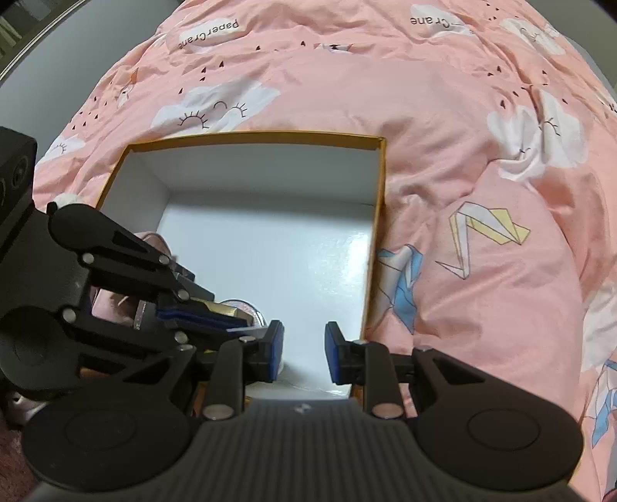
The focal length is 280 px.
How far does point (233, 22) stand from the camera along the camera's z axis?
0.524 meters

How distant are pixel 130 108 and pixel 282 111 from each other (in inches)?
17.52

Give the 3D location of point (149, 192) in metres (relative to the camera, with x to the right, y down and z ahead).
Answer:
(-0.208, -0.087, 0.342)

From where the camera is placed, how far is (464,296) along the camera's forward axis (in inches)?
9.02

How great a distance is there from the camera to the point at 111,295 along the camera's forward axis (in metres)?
0.236

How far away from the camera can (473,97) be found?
0.296 metres

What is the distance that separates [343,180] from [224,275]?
0.170 metres

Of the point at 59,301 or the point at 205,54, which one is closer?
the point at 59,301

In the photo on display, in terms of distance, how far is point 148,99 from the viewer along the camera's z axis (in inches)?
19.95

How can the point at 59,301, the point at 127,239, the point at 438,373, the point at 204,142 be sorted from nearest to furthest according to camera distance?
the point at 438,373
the point at 59,301
the point at 127,239
the point at 204,142

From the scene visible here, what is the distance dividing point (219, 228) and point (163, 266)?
0.633 ft

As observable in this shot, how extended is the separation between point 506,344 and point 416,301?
3.99 inches

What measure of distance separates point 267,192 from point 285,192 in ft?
0.081

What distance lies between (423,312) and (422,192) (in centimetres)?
12.8

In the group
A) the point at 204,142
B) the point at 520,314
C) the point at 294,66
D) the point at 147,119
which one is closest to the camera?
the point at 520,314

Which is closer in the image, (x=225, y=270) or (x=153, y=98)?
(x=225, y=270)

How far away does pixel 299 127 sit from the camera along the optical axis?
0.324 meters

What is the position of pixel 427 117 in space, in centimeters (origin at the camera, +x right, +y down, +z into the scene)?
(13.9, -15.8, 27.8)

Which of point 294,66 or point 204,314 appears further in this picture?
point 294,66

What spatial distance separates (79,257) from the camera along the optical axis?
0.128 meters

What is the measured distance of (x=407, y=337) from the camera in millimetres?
261

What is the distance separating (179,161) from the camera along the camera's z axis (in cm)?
31.0

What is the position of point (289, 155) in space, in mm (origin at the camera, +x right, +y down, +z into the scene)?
(-14, -100, 272)
